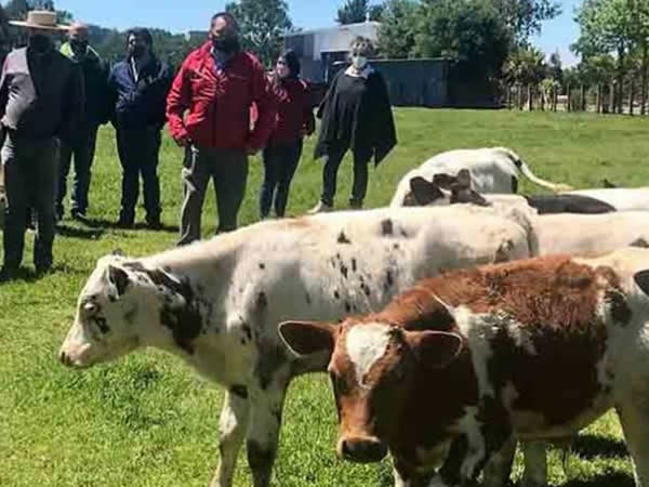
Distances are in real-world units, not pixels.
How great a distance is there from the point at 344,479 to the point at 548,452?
4.92ft

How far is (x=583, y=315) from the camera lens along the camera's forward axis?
5485 millimetres

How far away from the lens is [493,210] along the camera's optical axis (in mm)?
7470

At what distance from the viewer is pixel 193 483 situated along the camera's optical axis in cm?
701

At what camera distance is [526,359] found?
17.8ft

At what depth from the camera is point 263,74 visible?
1149cm

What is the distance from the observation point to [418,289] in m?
5.62

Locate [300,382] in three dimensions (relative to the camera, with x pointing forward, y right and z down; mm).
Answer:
(8899, -175, 999)

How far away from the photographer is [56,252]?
13.8m

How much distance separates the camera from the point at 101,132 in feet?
114

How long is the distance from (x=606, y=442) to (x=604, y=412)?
2.28 metres

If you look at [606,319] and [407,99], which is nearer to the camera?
[606,319]

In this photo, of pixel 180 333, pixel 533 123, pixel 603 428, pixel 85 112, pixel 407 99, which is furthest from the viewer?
pixel 407 99

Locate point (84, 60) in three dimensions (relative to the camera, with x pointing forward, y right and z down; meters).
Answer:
(15.98, -3.09, -2.37)

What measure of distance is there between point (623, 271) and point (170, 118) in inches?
254

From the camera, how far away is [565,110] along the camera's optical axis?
196 feet

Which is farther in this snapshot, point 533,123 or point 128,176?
point 533,123

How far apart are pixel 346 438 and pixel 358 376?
267 mm

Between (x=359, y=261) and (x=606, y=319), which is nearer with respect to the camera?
(x=606, y=319)

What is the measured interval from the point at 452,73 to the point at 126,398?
217 feet

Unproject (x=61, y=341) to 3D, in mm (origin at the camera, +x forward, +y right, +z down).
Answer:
(10045, -2136, 794)

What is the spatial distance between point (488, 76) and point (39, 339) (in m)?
66.2

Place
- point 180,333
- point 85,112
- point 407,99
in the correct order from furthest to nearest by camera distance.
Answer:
point 407,99 → point 85,112 → point 180,333
